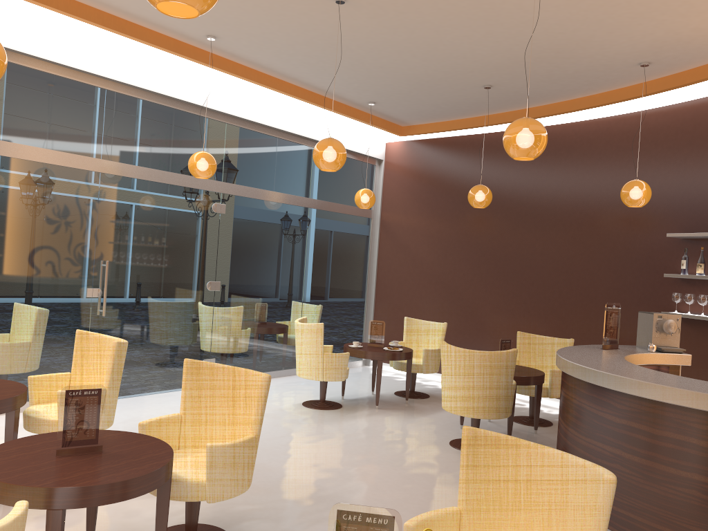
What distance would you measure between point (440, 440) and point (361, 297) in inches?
171

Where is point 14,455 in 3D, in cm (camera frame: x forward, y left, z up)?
(291, 161, -90)

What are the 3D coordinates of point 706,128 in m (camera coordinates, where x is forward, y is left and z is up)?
(6.70, -3.85, 1.50)

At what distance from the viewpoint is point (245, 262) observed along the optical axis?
8.26 metres

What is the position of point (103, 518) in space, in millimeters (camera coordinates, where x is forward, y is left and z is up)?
(3841, 1570, -1583)

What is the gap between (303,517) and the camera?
4.06 metres

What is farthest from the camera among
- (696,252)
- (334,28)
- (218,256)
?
(218,256)

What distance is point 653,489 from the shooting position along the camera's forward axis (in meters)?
3.73

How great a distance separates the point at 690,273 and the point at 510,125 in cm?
384

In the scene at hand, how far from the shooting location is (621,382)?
3.91 metres

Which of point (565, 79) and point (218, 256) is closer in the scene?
point (565, 79)

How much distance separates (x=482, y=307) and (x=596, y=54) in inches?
158

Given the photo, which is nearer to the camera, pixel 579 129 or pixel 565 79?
pixel 565 79

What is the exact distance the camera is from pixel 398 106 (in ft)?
28.7

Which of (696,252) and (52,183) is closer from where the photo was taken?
(52,183)

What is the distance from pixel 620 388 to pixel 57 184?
5.52 meters

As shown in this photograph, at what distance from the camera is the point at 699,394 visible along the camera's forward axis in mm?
3509

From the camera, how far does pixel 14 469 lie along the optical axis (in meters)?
2.72

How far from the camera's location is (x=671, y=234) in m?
6.74

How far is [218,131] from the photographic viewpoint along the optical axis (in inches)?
307

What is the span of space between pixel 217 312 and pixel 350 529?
21.1 feet

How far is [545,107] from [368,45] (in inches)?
117

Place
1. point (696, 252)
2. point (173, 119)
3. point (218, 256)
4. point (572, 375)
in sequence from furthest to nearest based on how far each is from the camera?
point (218, 256) → point (173, 119) → point (696, 252) → point (572, 375)
